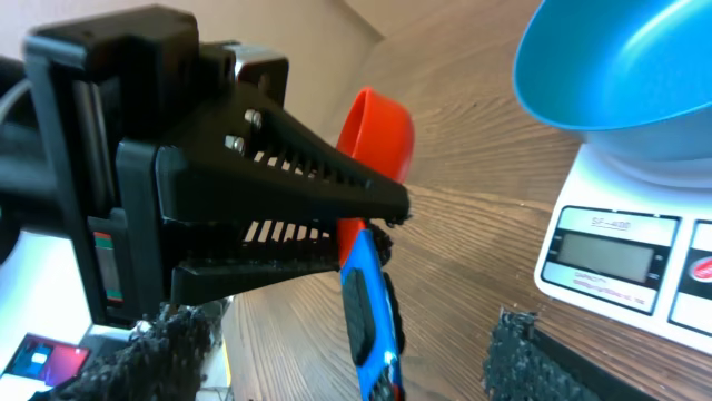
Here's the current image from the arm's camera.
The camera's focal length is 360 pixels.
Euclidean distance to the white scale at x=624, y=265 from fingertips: 195 mm
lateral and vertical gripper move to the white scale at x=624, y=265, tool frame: right: 157 mm, then down: 51 mm
